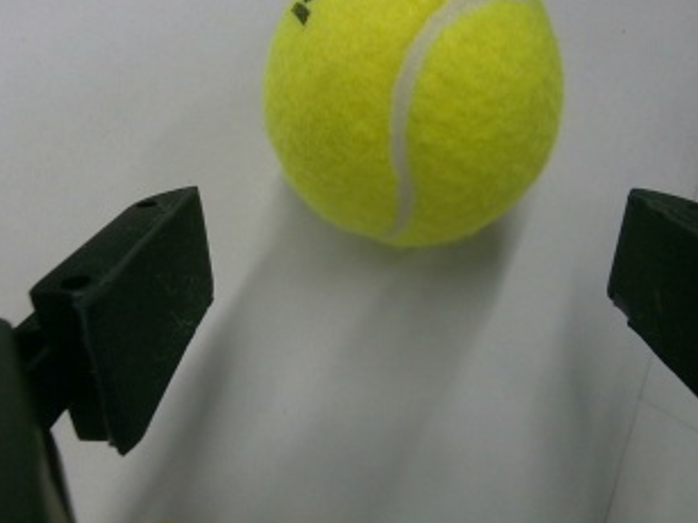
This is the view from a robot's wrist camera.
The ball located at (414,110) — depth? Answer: 8.4 cm
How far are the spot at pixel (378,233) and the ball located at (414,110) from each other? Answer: 3.1 cm
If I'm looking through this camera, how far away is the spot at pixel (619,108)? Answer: 16.8 cm
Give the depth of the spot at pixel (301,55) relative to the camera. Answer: 9.1 cm
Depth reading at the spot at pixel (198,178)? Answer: 13.7 cm
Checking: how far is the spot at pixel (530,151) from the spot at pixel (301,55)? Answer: 4.7 cm
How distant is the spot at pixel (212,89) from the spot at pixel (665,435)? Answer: 15.8 cm
